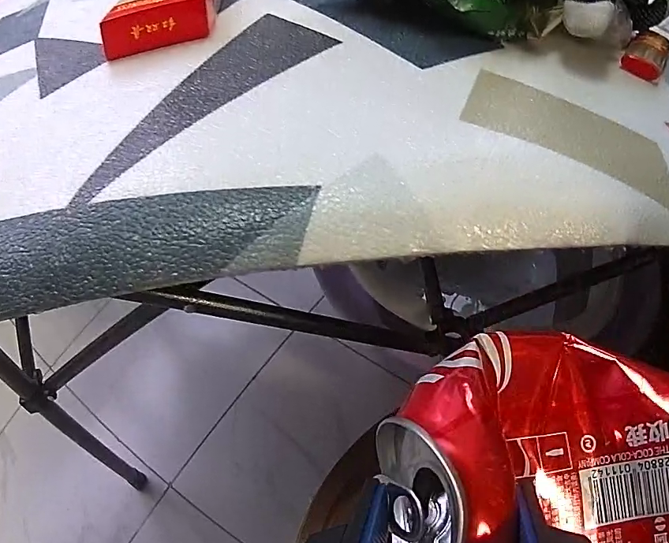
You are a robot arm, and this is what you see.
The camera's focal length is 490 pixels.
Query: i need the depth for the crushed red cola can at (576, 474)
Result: 4.3 in
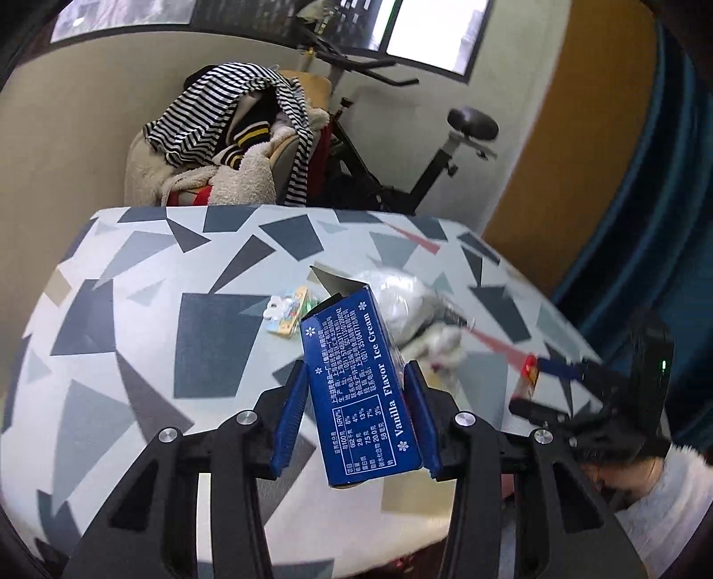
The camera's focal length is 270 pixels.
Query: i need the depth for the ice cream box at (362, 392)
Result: 3.9 in
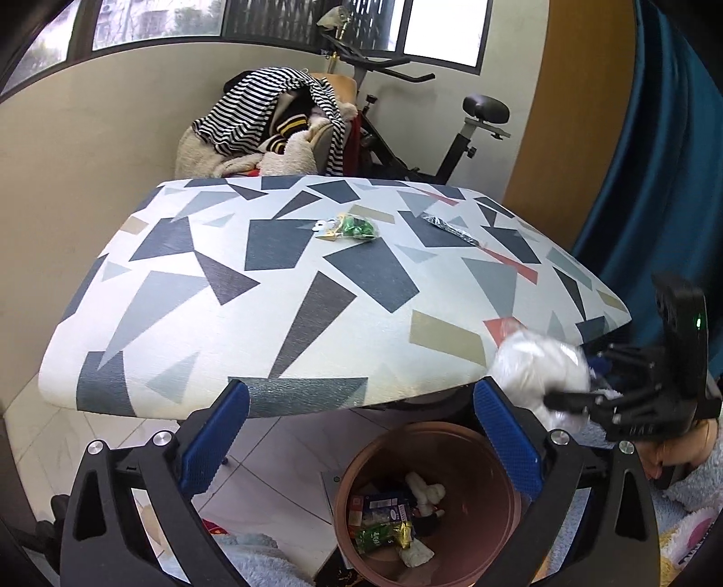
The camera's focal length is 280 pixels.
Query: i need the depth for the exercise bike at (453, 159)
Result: 40.8 in
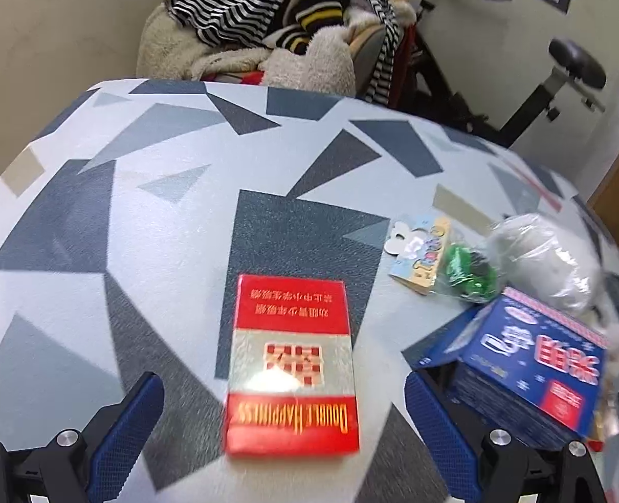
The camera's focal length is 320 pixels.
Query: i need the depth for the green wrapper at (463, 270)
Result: 8.0 in
